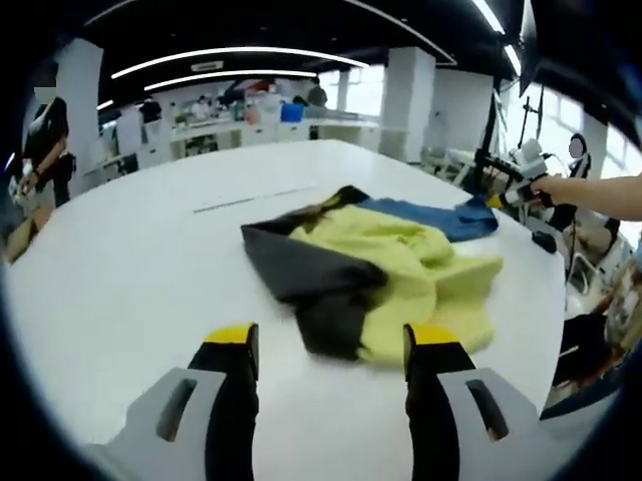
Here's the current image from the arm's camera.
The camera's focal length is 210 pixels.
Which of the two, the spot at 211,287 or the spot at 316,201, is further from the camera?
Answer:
The spot at 316,201.
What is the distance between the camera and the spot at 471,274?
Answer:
20.9 cm.
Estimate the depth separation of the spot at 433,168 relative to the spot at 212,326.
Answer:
278.1 cm.
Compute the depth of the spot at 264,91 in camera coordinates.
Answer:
464.2 cm.
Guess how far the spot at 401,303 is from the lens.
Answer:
19.6 cm.
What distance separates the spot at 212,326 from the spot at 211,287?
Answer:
5.6 cm.
